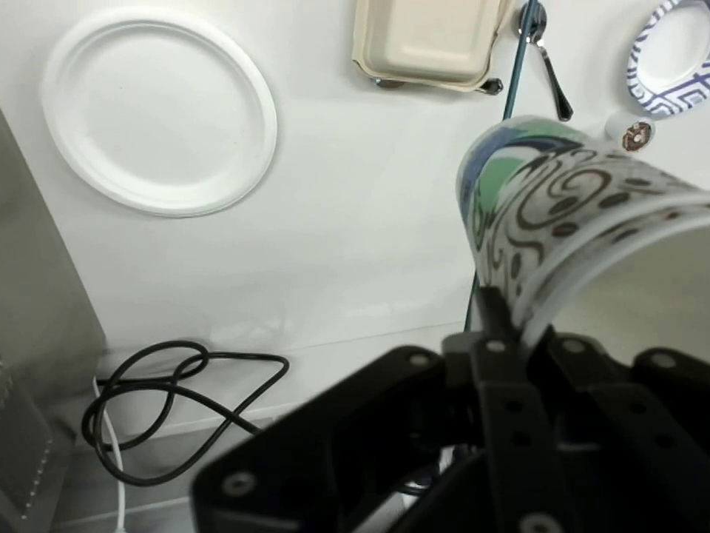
Q1. depth from camera for the spot at x=306, y=315
A rough figure will do.
A1. 81cm

Q2. depth from camera for the spot at x=526, y=454
A rough figure will do.
A2. 8cm

Q3. depth from camera for the spot at x=98, y=104
A rough figure will do.
A3. 59cm

Q4. depth from camera for the spot at x=552, y=35
A rough figure will do.
A4. 61cm

Q5. depth from camera for the spot at x=653, y=417
A rough figure will do.
A5. 9cm

Q6. depth from camera for the spot at x=208, y=276
A rough figure will do.
A6. 74cm

Q7. Tell me the distance from the viewpoint to the spot at x=515, y=334. A rough figure will do.
A7. 14cm

